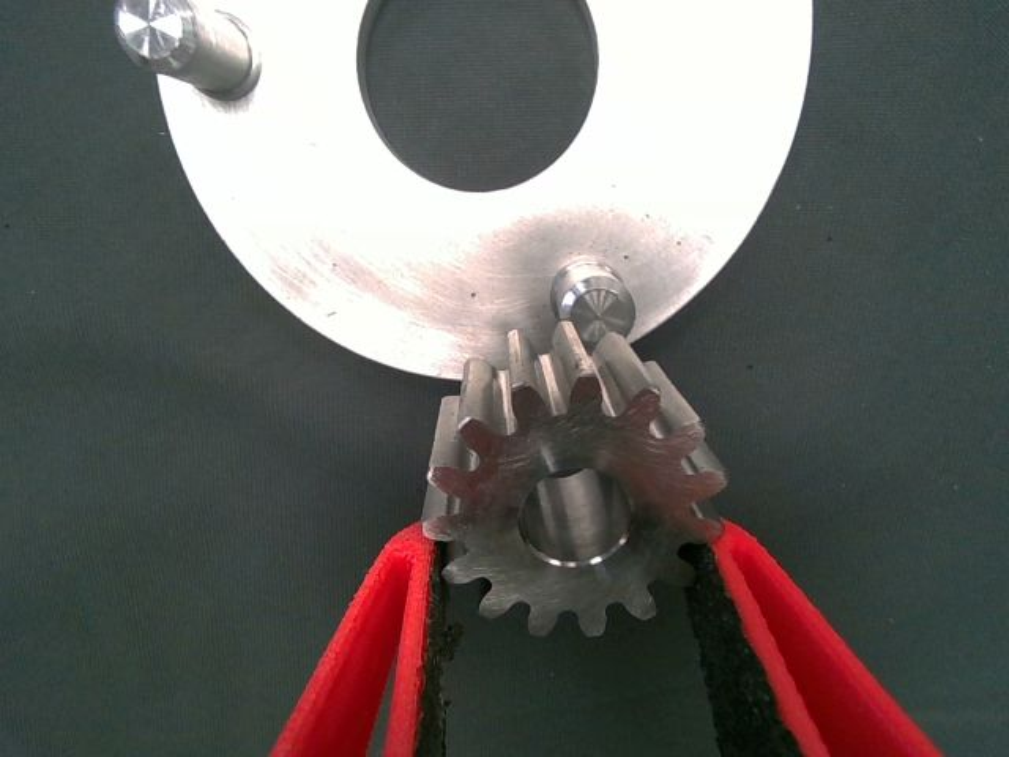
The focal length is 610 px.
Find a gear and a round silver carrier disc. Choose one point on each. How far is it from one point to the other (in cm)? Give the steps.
Gear: pixel (593, 508), depth ≈ 8.9 cm
Round silver carrier disc: pixel (407, 268), depth ≈ 14.2 cm
Difference in the image plane ≈ 5.8 cm
Depth difference = 14.2 - 8.9 = 5.3 cm
Total distance = sqrt(difference in the image plane^2 + depth difference^2) = sqrt(5.8^2 + 5.3^2) = 7.9 cm
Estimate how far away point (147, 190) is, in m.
0.142
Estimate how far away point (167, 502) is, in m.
0.166
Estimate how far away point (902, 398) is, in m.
0.152
